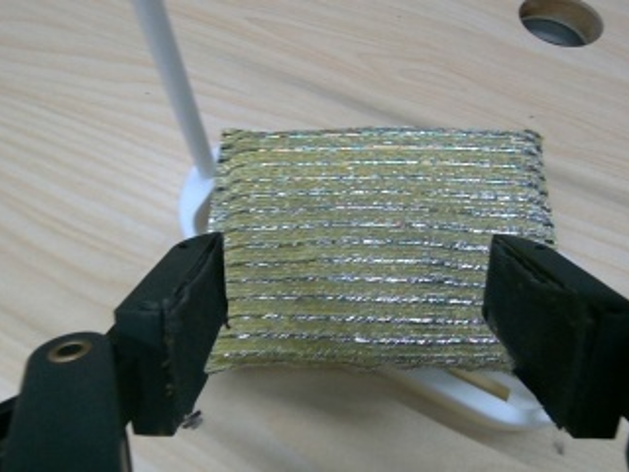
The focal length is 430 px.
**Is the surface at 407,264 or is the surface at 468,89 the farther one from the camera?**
The surface at 468,89.

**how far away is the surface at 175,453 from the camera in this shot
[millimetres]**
Around 150 mm.

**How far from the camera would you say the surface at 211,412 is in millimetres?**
Around 156 mm.

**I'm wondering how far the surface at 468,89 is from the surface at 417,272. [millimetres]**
Around 139 mm.

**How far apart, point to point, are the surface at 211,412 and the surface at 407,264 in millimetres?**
Around 89 mm.

